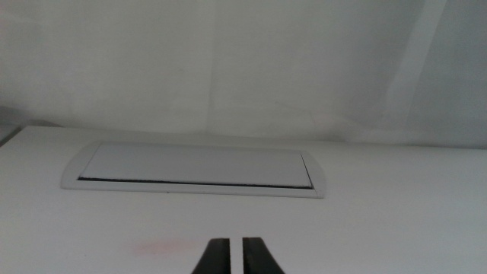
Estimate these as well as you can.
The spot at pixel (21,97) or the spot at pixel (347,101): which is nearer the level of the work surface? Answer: spot at pixel (21,97)
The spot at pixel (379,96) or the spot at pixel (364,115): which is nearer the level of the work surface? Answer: spot at pixel (364,115)
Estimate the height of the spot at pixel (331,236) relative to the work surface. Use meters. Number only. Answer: 0.00
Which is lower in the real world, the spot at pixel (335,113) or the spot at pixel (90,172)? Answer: spot at pixel (90,172)
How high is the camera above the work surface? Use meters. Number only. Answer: 0.26
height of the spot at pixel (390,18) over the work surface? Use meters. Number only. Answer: 0.20
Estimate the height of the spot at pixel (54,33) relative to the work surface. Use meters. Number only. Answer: 0.15
